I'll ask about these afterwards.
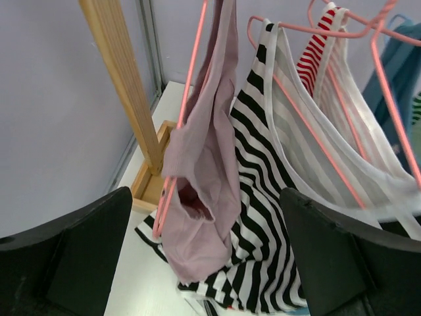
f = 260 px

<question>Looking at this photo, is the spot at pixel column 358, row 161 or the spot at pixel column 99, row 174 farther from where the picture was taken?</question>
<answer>The spot at pixel column 99, row 174.</answer>
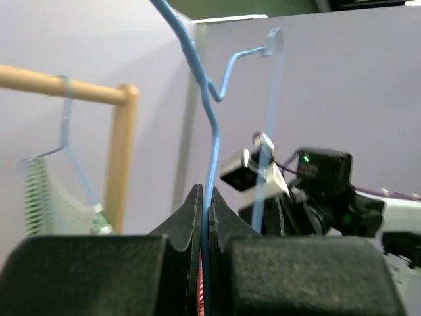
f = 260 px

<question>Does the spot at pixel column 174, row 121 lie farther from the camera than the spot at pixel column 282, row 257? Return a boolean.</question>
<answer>True</answer>
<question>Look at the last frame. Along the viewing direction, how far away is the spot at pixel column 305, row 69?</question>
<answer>71.7 centimeters.</answer>
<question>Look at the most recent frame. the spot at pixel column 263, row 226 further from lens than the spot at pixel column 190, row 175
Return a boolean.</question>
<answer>False</answer>
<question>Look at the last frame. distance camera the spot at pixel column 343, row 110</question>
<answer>65.9 centimeters.</answer>
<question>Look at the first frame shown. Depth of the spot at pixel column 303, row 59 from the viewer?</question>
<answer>37.1 centimeters.</answer>
